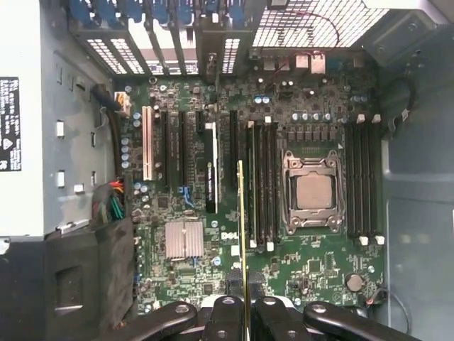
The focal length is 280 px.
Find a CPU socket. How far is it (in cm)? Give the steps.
Position in the image: (313, 204)
Edges: (313, 158), (313, 226)
Span in the image = 226 - 158 = 68 px
Physical span ≈ 8.3 cm
Distance = focal length · physical span / span in the image = 280 · 8.3 / 68 = 34.2 cm
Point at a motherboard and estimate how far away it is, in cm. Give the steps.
Position in the image: (301, 133)
Edges: (129, 198), (379, 182)
Span in the image = √((379 - 129)² + (198 - 182)²) = 251 px
Physical span ≈ 30.8 cm
Distance = focal length · physical span / span in the image = 280 · 30.8 / 251 = 34.4 cm
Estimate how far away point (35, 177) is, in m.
0.190
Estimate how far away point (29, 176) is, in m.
0.189
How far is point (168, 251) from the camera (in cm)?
32.9
